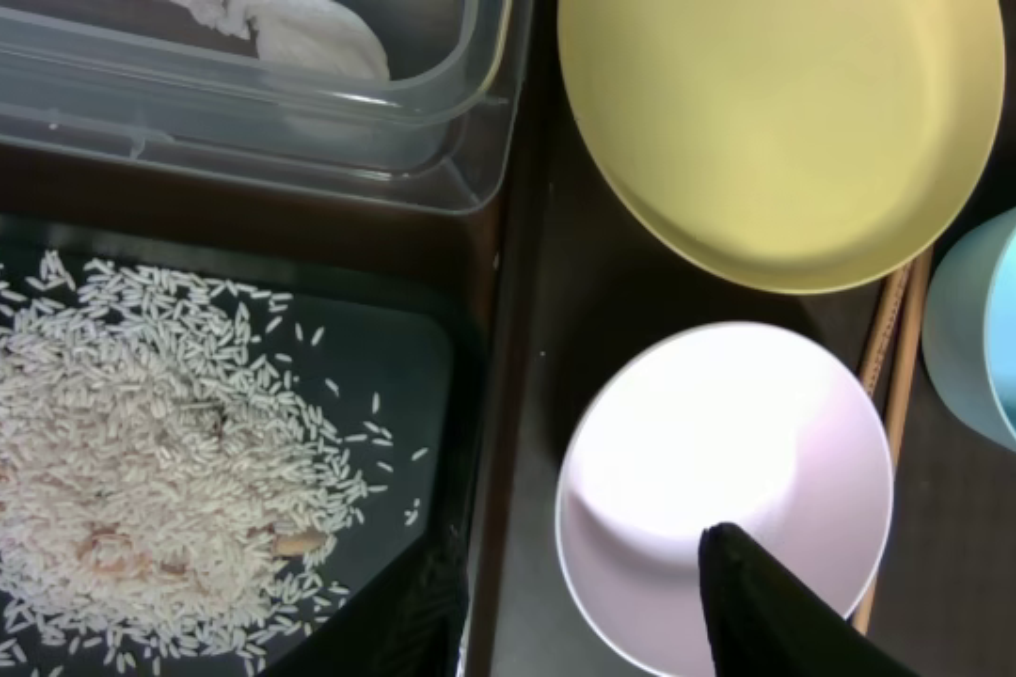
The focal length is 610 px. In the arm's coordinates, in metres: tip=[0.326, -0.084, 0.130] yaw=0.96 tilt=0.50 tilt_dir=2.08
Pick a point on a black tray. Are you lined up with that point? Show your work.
Black tray: at (399, 348)
Where the gripper would land: (489, 426)
Gap right in the image ~ -0.032 m
Gap up in the image ~ 0.029 m
Image right, in the arm's axes = (cos(yaw), sin(yaw)) = (cos(0.96), sin(0.96)) = (0.574, 0.819)
Image up, in the arm's axes = (-sin(yaw), cos(yaw)) = (-0.819, 0.574)
Move = gap right * image right + gap up * image up = -0.032 * (0.574, 0.819) + 0.029 * (-0.819, 0.574) = (-0.042, -0.010) m
Target = tip + move = (0.326, -0.084) + (-0.042, -0.010) = (0.284, -0.094) m
Length of the move = sqrt((-0.042)**2 + (-0.010)**2) = 0.043 m
Lined up (within 0.02 m)? 0.043 >= 0.02, so no
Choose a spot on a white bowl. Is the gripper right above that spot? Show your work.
White bowl: at (730, 431)
Where the gripper would land: (489, 426)
Gap right in the image ~ 0.095 m
Gap up in the image ~ -0.003 m
Image right, in the arm's axes = (cos(yaw), sin(yaw)) = (cos(0.96), sin(0.96)) = (0.574, 0.819)
Image up, in the arm's axes = (-sin(yaw), cos(yaw)) = (-0.819, 0.574)
Move = gap right * image right + gap up * image up = 0.095 * (0.574, 0.819) + (-0.003) * (-0.819, 0.574) = (0.057, 0.076) m
Target = tip + move = (0.326, -0.084) + (0.057, 0.076) = (0.383, -0.008) m
Length of the move = sqrt(0.057**2 + 0.076**2) = 0.095 m
Lined up (within 0.02 m)? 0.095 >= 0.02, so no
